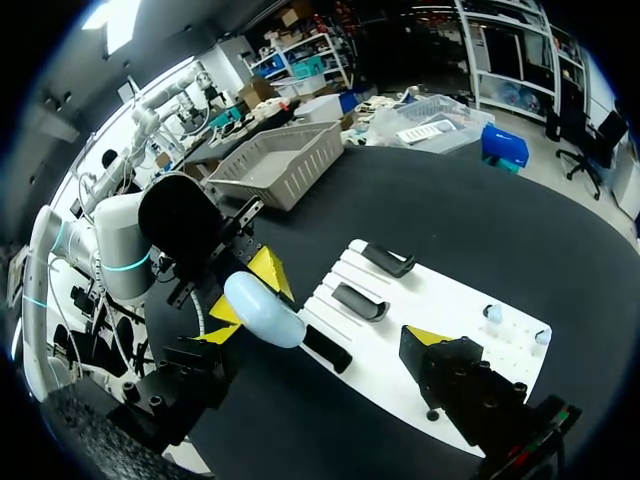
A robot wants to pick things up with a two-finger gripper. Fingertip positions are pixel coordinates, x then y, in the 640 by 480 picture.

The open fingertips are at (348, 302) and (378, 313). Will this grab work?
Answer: No

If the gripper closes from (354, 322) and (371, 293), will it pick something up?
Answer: Yes

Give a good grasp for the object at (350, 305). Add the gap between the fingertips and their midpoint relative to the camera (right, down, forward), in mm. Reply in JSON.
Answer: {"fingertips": [[352, 324], [373, 292]], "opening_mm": 43, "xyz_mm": [43, 63, 225]}

